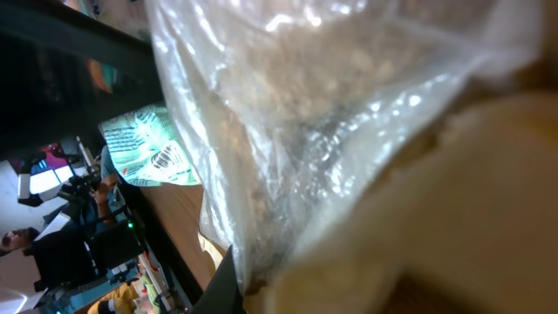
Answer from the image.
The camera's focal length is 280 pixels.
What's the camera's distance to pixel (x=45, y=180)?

Depth: 216.6 centimetres.

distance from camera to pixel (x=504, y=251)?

I'd say 6.5 centimetres.

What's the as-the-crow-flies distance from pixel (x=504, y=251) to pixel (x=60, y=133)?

Around 14.6 centimetres, point to point.

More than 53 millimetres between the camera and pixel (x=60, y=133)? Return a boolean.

true

